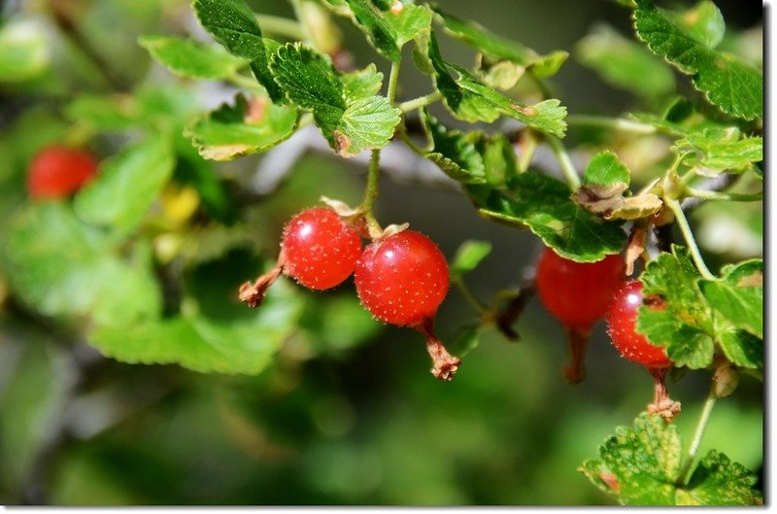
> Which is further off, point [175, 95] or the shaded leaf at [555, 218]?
That's point [175, 95].
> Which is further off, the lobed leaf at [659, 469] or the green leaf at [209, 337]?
That's the green leaf.
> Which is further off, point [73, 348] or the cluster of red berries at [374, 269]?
That's point [73, 348].
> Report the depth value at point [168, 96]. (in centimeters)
15.8 centimeters from the camera.
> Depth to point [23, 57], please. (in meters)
Somewhere near 0.172 meters.
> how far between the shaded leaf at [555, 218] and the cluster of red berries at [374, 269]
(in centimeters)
That's roughly 1.7 centimeters.
